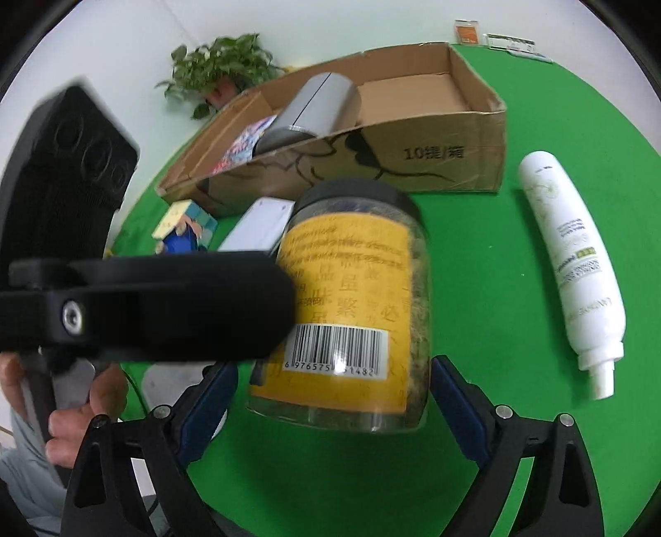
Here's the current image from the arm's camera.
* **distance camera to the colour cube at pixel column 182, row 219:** 27 centimeters.
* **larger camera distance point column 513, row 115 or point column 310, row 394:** Point column 513, row 115.
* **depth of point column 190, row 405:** 7 centimeters.
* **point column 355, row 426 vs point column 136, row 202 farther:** Point column 136, row 202.
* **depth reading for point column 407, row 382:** 9 centimeters.
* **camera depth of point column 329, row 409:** 8 centimeters.
